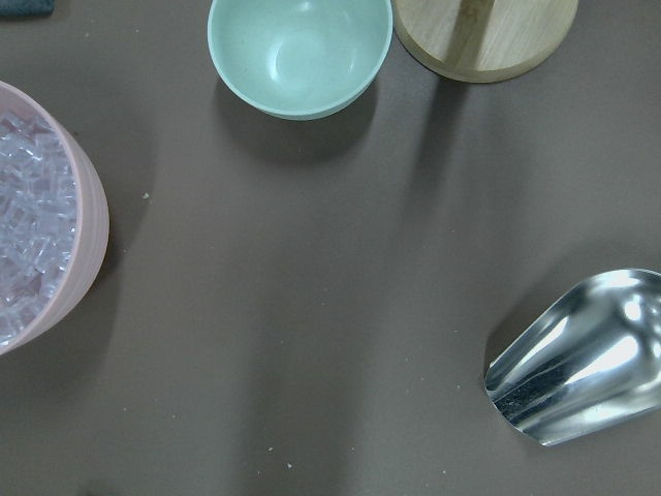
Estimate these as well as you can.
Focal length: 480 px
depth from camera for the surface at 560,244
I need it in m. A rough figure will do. Roughly 0.37 m from the viewpoint.
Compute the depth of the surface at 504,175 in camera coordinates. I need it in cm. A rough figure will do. I'd say 38 cm.
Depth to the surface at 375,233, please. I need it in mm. 381 mm or so.
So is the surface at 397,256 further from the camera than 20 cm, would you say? yes
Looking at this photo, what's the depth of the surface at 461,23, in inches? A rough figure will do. That's 15 in.
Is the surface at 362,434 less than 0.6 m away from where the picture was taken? yes
